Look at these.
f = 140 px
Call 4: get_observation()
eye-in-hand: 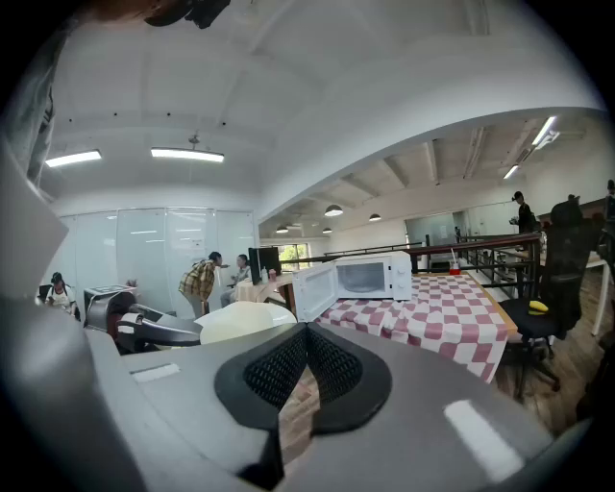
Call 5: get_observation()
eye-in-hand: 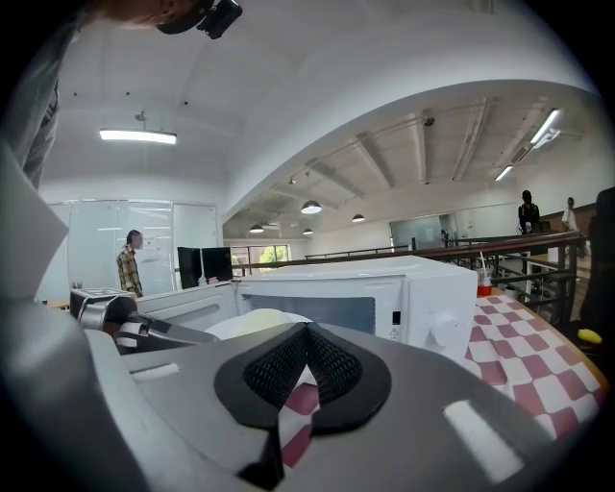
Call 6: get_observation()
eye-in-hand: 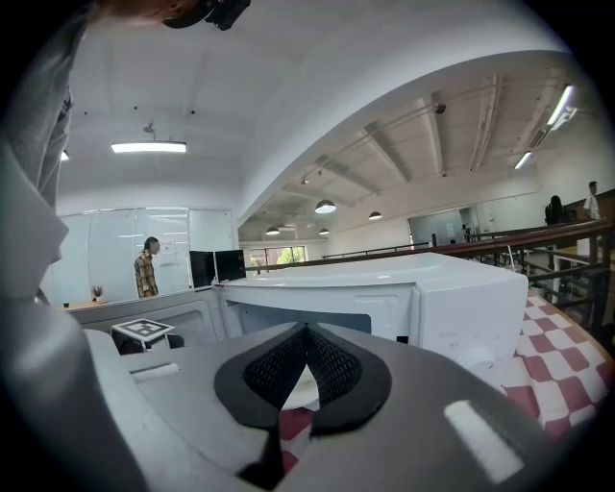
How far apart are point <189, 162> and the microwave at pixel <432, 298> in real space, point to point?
approximately 4.11 meters
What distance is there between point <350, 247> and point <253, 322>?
approximately 5.05 meters
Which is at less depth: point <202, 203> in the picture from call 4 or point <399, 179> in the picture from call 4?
point <202, 203> in the picture from call 4
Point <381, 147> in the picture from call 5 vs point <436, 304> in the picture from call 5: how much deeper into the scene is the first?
approximately 2.94 meters
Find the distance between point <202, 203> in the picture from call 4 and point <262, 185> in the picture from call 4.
approximately 1.56 meters
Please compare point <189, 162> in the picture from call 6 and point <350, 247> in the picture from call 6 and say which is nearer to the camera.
point <189, 162> in the picture from call 6
